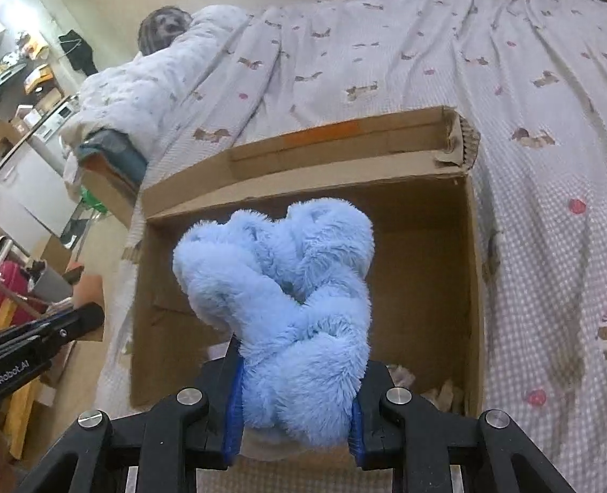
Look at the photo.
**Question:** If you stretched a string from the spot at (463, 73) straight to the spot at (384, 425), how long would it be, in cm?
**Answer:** ~62.7 cm

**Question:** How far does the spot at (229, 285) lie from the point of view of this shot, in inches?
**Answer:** About 4.0 in.

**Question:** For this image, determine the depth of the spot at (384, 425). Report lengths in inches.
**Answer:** Around 2.8 in.

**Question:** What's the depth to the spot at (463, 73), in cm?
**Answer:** Maybe 49.9 cm.

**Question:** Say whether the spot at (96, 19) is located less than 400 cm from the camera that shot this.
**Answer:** yes

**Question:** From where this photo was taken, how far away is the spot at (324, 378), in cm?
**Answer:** It's roughly 8.0 cm from the lens.

